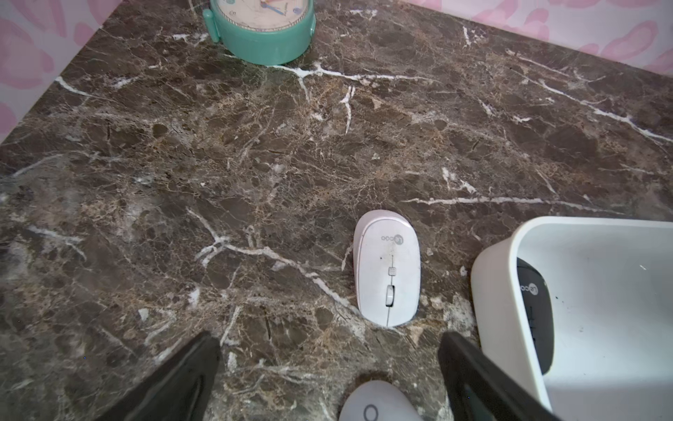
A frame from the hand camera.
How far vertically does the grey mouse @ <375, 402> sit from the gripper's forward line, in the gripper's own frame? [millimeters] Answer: Down by 108 millimetres
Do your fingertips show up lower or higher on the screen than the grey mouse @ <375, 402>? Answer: Higher
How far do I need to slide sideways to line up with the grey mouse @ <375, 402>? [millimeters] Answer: Right by 34 millimetres
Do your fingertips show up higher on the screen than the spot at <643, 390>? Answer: Yes
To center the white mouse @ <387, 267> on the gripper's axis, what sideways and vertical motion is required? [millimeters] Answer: Right by 49 millimetres; down by 44 millimetres
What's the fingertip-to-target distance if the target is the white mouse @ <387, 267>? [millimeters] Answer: Roughly 116 millimetres
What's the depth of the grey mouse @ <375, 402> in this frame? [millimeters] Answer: Roughly 173 millimetres
